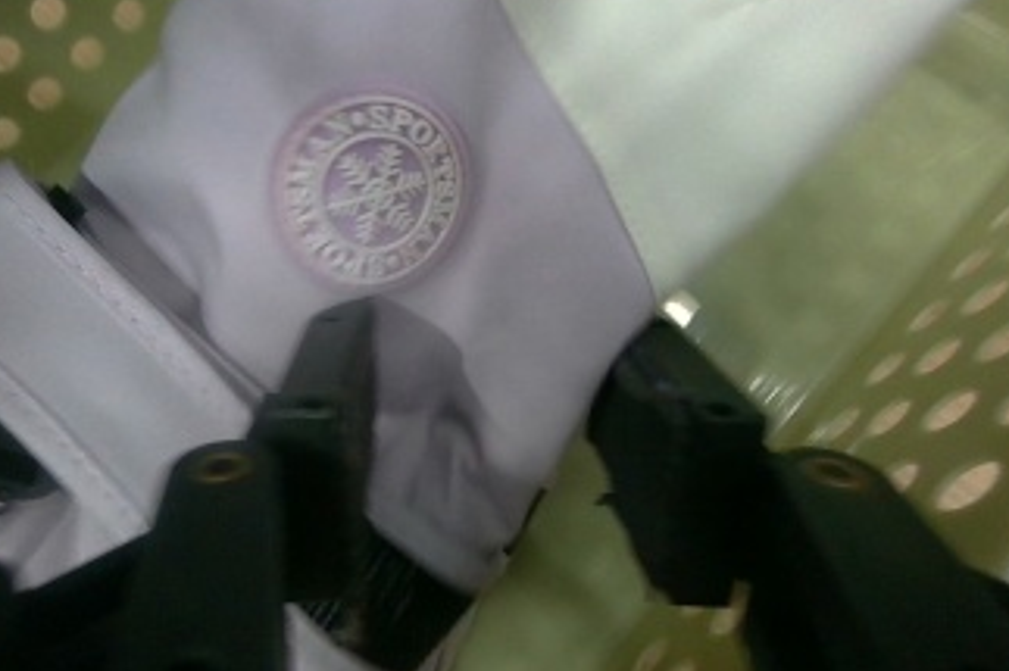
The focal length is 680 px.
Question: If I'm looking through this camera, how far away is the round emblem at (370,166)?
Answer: 3.5 in

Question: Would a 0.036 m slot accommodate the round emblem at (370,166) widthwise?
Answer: yes

